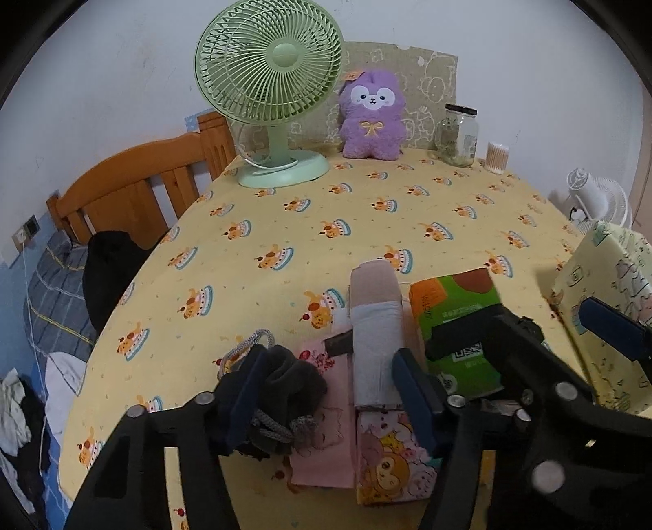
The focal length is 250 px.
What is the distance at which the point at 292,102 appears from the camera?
27.7 cm

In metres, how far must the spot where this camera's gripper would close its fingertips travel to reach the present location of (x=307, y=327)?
0.058

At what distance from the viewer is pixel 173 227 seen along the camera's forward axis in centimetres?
31.8

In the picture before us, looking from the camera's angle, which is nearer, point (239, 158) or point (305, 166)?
point (305, 166)

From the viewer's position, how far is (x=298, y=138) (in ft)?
1.773

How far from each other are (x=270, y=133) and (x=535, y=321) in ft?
1.525

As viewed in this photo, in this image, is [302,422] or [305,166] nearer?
[302,422]

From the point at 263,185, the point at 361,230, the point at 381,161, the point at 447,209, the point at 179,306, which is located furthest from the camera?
the point at 381,161

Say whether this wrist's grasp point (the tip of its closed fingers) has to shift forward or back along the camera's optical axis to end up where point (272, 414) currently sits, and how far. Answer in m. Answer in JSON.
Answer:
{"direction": "back", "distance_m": 0.027}

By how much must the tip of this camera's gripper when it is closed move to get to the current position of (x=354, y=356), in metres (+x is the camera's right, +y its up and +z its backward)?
(0.014, -0.005, -0.006)

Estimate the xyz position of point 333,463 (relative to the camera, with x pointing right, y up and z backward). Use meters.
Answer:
(0.002, -0.089, -0.103)

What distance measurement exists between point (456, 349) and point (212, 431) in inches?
4.49

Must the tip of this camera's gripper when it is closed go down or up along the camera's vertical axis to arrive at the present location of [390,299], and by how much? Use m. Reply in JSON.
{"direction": "up", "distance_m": 0.026}

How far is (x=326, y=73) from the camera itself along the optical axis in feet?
0.901

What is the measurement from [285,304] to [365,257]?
9.1 cm

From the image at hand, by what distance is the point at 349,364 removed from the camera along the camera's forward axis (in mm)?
136

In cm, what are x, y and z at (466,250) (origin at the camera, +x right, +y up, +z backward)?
(15.0, 3.8, -24.3)

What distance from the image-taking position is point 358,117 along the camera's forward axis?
0.423m

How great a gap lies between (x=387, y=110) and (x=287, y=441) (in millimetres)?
541

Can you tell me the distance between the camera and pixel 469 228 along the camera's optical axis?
27.6 centimetres

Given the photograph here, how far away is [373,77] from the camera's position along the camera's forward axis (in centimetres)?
40.0

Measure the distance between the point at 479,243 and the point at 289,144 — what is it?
1.653ft

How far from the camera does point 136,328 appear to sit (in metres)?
0.187

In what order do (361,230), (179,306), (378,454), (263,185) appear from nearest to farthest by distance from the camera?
(378,454), (179,306), (361,230), (263,185)

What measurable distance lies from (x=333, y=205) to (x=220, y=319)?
0.210 metres

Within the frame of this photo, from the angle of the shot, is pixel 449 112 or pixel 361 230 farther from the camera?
pixel 449 112

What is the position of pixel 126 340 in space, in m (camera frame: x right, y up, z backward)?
(-0.191, -0.052, -0.176)
